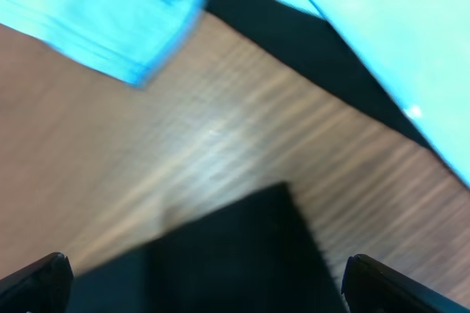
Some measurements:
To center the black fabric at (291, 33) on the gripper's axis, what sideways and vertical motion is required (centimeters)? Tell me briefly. Move 4.4 centimeters to the right and 6.9 centimeters up.
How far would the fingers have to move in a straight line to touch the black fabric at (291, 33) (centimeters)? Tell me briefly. 12.7 centimeters.
